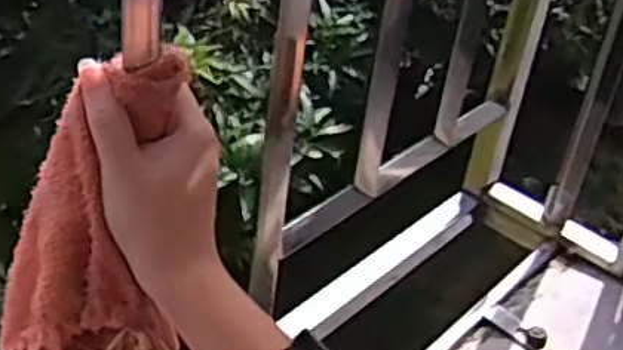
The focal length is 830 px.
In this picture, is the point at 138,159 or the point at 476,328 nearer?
the point at 138,159

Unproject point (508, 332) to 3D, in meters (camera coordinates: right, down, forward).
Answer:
(0.153, 0.124, 0.681)

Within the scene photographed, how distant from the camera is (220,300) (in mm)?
390

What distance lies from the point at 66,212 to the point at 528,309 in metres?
0.445

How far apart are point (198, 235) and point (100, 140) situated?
64mm

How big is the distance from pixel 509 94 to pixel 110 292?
1.519ft

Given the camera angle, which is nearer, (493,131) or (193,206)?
(193,206)

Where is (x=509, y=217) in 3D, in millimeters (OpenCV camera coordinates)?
(182, 39, 799)

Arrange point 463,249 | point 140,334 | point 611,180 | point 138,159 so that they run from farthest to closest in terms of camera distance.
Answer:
1. point 463,249
2. point 611,180
3. point 140,334
4. point 138,159

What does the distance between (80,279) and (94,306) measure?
17 millimetres

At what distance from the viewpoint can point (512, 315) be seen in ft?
2.297

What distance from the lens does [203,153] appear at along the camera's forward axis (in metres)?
0.392

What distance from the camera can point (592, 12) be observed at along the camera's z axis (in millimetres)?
679

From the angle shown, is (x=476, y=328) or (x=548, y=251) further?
(x=548, y=251)

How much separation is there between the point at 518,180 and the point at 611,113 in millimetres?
120

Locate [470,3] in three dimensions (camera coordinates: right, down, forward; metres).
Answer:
(0.116, -0.126, 0.621)

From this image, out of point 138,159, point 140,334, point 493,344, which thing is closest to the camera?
point 138,159

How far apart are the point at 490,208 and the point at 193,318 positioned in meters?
0.481

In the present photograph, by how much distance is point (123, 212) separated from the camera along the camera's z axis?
15.15 inches

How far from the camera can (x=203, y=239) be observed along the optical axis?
391 millimetres

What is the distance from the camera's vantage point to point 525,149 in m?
0.784

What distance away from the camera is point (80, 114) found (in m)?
0.380

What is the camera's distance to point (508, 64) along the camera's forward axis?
2.437 feet
